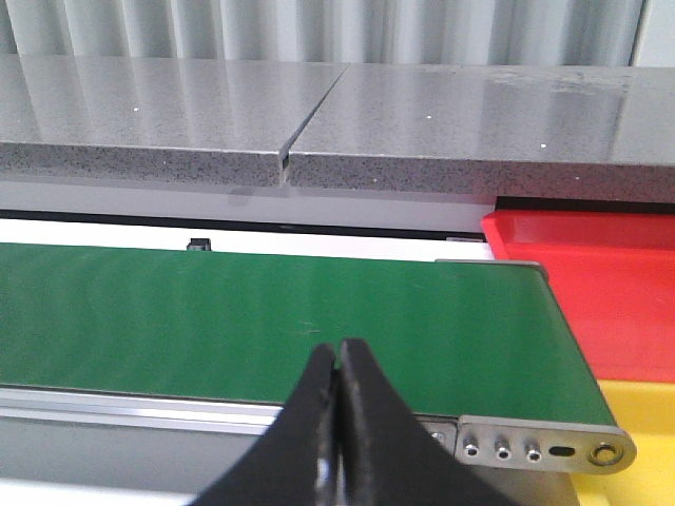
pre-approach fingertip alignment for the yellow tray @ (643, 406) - right by 187 mm, then down by 138 mm
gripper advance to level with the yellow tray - 170 mm
